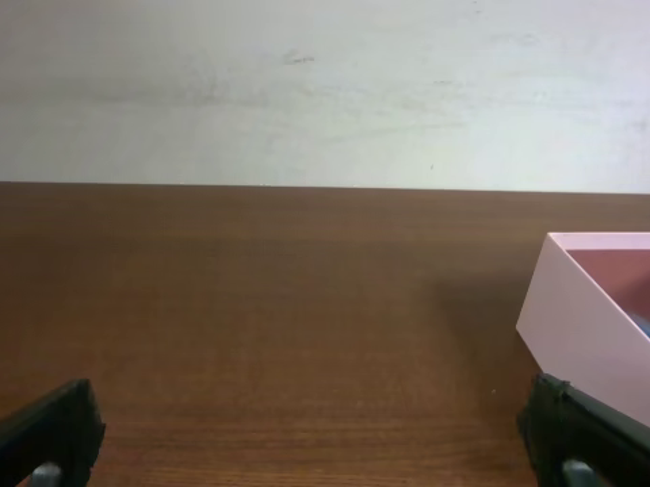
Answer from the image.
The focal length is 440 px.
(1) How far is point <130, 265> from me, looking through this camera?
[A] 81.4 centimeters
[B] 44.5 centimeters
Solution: B
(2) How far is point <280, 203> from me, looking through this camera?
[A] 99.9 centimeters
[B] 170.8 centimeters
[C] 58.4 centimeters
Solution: C
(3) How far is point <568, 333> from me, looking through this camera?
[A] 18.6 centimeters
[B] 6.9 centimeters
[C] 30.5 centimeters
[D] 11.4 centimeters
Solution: C
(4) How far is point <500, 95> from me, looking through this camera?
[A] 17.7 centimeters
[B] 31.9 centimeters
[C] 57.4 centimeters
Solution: C
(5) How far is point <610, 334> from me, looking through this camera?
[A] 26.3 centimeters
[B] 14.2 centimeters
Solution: A
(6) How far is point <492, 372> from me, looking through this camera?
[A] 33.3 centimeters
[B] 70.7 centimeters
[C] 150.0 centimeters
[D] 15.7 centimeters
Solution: A
